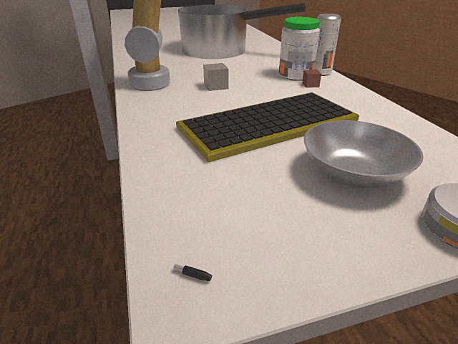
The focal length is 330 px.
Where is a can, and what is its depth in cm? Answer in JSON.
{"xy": [327, 42], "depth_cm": 77.7}
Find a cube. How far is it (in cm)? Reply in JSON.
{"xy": [311, 78], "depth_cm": 74.3}
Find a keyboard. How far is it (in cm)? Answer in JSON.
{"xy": [260, 125], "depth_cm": 55.7}
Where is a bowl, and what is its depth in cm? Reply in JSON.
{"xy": [362, 153], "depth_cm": 49.8}
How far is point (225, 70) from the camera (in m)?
0.723
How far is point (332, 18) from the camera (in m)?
0.749
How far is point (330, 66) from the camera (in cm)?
81.3
